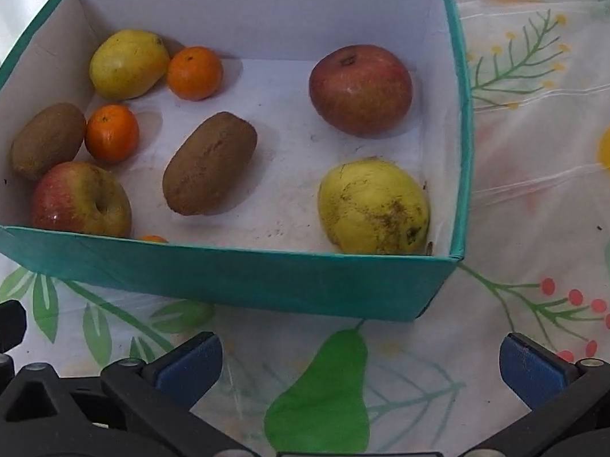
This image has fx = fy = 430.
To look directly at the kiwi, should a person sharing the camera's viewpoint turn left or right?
left
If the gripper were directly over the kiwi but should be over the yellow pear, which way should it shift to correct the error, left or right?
right
